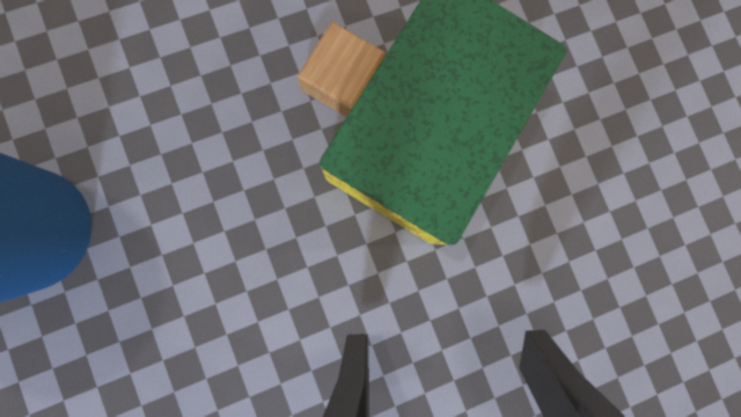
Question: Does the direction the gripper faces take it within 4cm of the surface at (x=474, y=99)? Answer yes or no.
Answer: no

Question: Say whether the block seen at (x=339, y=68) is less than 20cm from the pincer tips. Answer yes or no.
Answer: yes

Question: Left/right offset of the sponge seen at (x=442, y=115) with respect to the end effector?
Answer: left: 0.2cm

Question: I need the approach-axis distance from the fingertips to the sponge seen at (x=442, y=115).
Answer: 2.9cm

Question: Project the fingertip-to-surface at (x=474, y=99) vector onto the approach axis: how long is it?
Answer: 3.3cm

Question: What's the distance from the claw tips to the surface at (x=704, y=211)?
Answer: 16.1cm

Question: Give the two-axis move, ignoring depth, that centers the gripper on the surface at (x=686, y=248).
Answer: right: 13.3cm, up: 2.5cm

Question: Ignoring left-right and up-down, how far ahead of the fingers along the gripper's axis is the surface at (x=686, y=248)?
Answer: 4.5cm

